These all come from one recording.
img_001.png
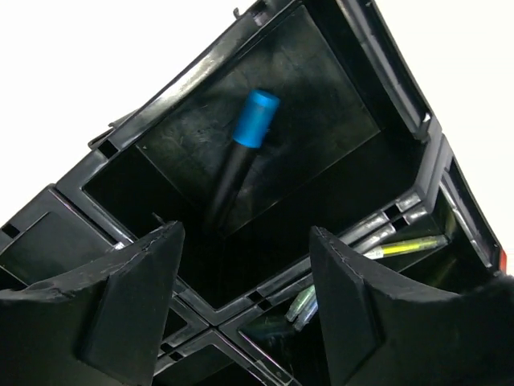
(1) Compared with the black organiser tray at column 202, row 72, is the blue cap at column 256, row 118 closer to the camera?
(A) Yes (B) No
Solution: (B)
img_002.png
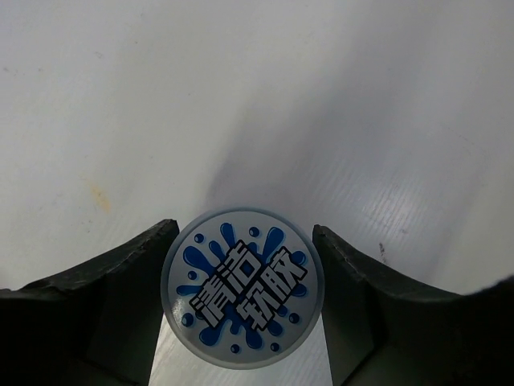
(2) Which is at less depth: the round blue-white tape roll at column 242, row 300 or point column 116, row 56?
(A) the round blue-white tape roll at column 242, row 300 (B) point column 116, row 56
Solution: (A)
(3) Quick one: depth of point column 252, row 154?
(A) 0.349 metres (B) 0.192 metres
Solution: (B)
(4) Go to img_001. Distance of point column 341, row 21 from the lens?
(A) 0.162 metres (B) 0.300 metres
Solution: (A)
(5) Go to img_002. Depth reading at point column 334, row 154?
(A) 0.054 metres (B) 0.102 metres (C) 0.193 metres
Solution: (C)
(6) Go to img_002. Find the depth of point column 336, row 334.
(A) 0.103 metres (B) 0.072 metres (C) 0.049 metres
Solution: (A)
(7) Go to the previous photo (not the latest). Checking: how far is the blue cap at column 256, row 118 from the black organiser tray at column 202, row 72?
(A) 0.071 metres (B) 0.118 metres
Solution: (A)
